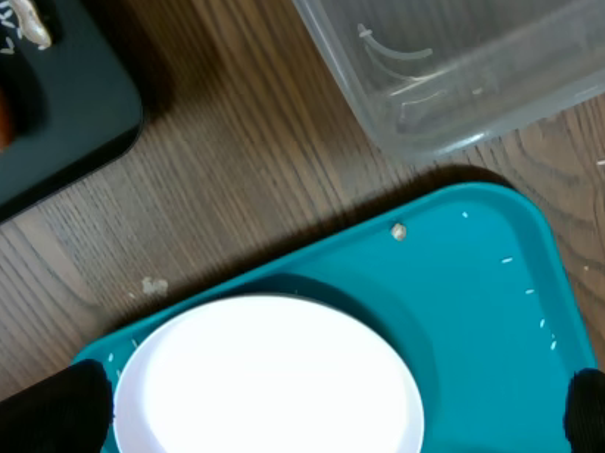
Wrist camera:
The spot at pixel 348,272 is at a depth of 28 cm.
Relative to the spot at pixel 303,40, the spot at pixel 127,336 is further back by 5 cm.
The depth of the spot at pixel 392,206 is 27 cm.
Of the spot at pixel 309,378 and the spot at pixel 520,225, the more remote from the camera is the spot at pixel 309,378.
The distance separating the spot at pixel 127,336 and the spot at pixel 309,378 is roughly 11 cm.
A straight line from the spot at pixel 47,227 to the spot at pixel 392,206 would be 19 cm long.
